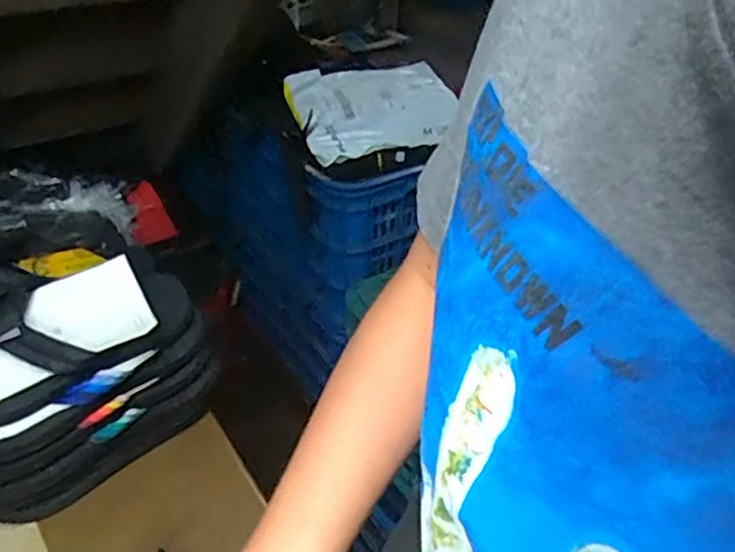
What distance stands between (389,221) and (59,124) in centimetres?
83.8

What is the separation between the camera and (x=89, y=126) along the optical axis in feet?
4.97

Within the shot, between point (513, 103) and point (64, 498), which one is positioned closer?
point (513, 103)

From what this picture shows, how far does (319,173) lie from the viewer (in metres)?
1.07

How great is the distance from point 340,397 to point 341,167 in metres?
0.77

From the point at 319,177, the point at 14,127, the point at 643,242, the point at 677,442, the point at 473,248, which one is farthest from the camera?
the point at 14,127

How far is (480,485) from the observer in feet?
0.72

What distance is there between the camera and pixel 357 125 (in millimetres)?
1130

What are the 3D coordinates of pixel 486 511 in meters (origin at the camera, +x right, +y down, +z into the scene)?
(0.039, 0.078, 0.217)

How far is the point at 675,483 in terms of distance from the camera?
0.17 meters

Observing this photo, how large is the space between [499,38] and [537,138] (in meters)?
0.08

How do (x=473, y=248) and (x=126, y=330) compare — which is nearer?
(x=473, y=248)

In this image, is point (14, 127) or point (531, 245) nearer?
point (531, 245)

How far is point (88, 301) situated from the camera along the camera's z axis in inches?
23.84

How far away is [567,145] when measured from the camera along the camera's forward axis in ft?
0.68

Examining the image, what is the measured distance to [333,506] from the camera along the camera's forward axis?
1.082ft

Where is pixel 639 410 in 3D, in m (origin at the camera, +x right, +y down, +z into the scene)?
(0.074, 0.036, 0.178)

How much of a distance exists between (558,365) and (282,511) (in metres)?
0.19

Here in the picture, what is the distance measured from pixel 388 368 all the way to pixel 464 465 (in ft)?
0.47

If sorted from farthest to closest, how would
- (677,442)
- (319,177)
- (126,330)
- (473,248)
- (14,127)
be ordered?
1. (14,127)
2. (319,177)
3. (126,330)
4. (473,248)
5. (677,442)

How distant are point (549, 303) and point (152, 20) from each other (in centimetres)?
121.3

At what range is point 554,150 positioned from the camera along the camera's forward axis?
21.1 centimetres

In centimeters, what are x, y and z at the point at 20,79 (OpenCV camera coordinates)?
(-66.7, -37.7, 126.4)
